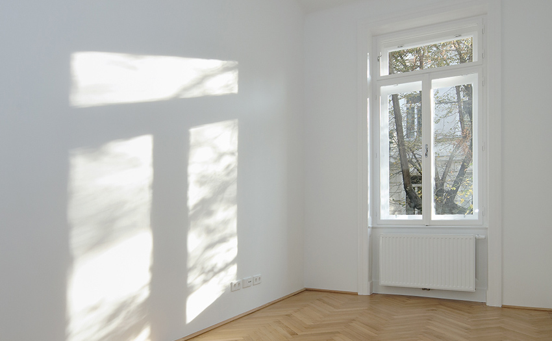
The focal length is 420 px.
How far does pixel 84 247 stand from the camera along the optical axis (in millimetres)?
2506

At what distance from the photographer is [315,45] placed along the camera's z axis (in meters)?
5.24

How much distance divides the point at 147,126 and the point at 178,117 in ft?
1.08

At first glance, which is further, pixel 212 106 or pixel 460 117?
pixel 460 117

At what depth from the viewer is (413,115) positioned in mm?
4871

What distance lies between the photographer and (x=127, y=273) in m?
2.79

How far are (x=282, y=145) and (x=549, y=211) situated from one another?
8.95 ft

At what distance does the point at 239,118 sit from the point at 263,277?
5.32 feet

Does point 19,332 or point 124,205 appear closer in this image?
point 19,332

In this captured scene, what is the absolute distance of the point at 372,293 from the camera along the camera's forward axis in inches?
190

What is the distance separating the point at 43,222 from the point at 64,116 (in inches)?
24.0

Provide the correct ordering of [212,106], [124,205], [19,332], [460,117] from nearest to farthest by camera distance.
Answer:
[19,332] < [124,205] < [212,106] < [460,117]

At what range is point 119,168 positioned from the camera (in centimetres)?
275

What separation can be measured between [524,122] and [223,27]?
3.06 meters

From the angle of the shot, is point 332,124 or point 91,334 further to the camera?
point 332,124

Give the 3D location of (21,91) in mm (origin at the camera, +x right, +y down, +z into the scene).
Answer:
(-1341, -417, 2223)

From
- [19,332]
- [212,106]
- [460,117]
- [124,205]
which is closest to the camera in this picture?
[19,332]

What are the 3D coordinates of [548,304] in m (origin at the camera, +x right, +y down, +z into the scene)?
(2.60, 1.28, 4.03)

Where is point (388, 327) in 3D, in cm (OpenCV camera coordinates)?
(95, 132, 355)

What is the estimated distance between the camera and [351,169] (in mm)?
4934

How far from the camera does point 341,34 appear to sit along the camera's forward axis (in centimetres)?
507

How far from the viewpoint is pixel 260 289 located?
167 inches

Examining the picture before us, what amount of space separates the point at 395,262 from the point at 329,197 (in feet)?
3.41
